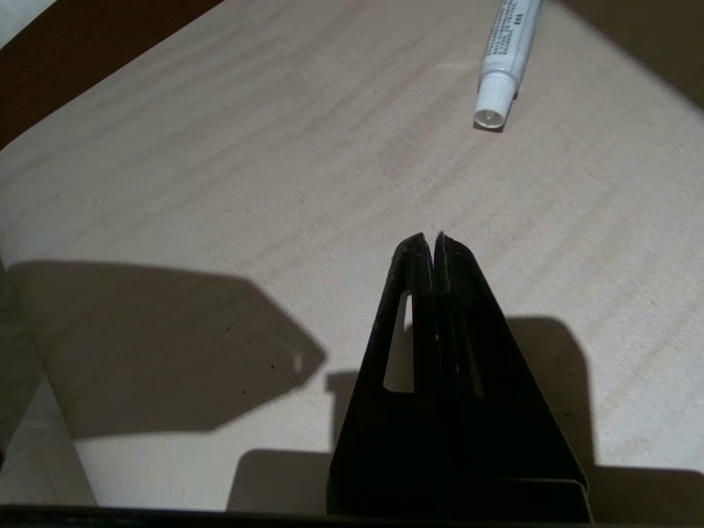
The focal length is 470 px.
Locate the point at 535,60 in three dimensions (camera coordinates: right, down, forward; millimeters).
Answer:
(56, -62, 138)

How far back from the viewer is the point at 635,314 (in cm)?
10.7

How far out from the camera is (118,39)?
7.35 inches

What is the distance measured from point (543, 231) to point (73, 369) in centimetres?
13.7

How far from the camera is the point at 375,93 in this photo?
0.483 feet

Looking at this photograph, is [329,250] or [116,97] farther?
[116,97]

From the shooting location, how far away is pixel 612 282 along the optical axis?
11.1cm

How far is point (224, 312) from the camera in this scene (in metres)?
0.133

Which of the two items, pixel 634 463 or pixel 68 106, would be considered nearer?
pixel 634 463

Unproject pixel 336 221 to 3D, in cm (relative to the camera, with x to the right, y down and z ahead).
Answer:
(-0.4, -1.2, 13.5)

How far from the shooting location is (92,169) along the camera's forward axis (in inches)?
6.39

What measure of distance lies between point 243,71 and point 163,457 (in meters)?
0.121

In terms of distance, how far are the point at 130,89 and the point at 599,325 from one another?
0.168 meters

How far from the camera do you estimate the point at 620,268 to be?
4.37 inches

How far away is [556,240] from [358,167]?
0.195 ft

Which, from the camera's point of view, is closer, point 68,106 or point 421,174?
point 421,174

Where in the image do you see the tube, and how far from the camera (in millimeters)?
(503, 67), 131 millimeters

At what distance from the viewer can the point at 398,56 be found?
0.151 metres
